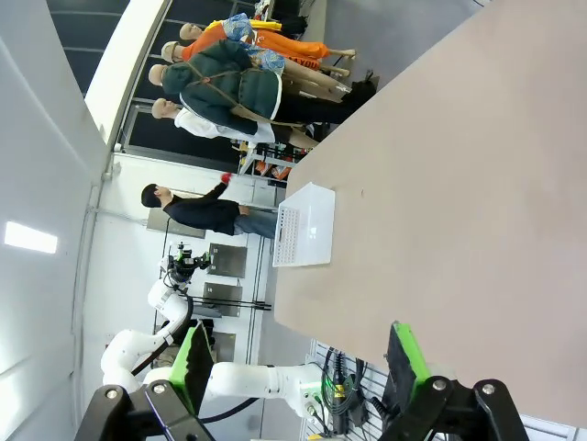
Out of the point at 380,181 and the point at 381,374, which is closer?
the point at 380,181

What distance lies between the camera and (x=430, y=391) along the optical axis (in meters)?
0.085

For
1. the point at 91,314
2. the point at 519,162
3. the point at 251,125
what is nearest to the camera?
the point at 519,162

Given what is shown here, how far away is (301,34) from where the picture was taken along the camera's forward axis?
4.717m

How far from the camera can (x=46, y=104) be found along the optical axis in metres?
2.190

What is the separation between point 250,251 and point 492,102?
4.053 meters

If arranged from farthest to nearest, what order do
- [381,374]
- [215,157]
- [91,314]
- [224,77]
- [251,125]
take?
[215,157]
[91,314]
[251,125]
[224,77]
[381,374]

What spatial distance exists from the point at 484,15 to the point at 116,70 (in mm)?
4547

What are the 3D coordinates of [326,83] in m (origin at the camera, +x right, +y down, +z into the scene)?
(0.254, -1.159, 2.423)

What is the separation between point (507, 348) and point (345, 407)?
24.55 inches

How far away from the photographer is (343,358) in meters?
0.949

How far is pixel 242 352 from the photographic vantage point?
13.577ft

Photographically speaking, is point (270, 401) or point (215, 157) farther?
point (215, 157)

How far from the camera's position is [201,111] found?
1.988 metres

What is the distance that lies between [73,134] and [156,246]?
173.7cm

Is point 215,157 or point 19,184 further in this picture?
point 215,157

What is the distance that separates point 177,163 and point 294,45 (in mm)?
2329

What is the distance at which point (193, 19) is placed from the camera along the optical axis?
4385mm

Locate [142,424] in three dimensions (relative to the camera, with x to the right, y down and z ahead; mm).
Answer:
(-48, 61, 86)

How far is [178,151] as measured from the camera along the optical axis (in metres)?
4.288

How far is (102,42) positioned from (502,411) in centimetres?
499.9

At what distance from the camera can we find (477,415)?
0.079 m

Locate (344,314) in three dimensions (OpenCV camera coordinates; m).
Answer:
(0.112, 0.187, 0.730)
